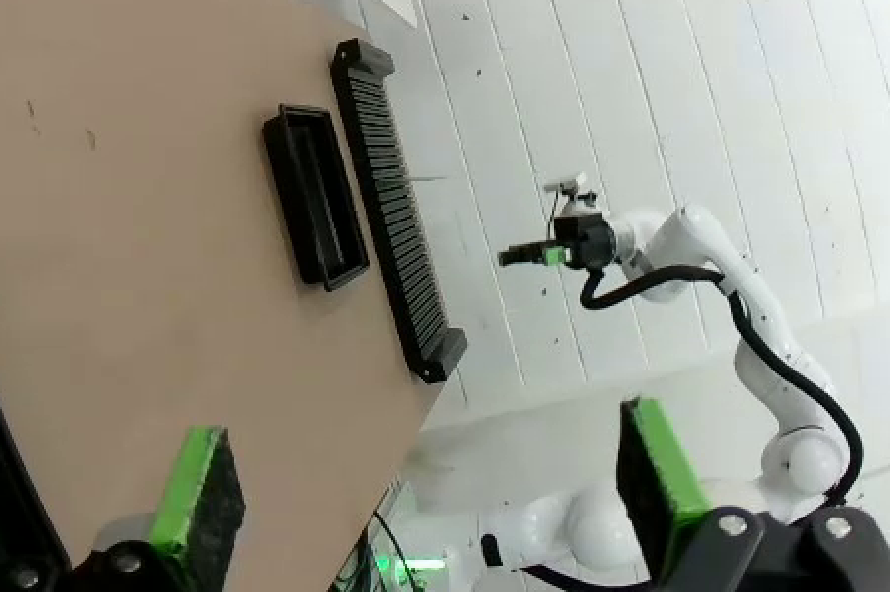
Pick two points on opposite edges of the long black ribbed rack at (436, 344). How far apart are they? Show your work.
Real size ≈ 47.3 cm
Opposite edges: (354, 41), (442, 379)
Size in the image = √((442 − 354)² + (379 − 41)²) = 349 px
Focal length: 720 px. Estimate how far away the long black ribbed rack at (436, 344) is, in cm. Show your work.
Depth = focal length × real size ÷ size in the image = 720 × 47.3 ÷ 349 = 97.6 cm
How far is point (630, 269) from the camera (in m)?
1.13
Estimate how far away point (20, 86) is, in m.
0.36
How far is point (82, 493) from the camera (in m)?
0.33
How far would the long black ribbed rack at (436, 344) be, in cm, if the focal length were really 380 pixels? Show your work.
Depth = focal length × real size ÷ size in the image = 380 × 47.3 ÷ 349 = 51.5 cm
